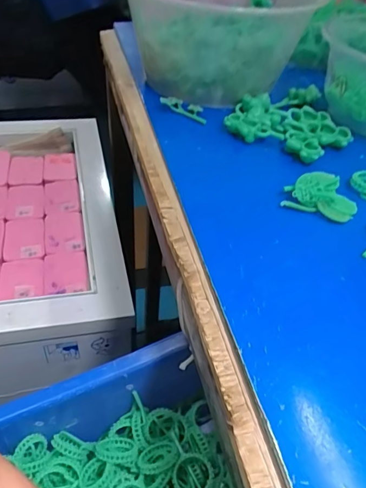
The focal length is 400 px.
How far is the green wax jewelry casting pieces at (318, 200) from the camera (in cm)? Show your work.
Edges: (283, 187), (356, 209)
Actual size ≈ 4.8 cm
Size in the image = √((356 - 283)² + (209 - 187)²) = 76 px
Depth = focal length × actual size / size in the image = 400 × 4.8 / 76 = 25.3 cm
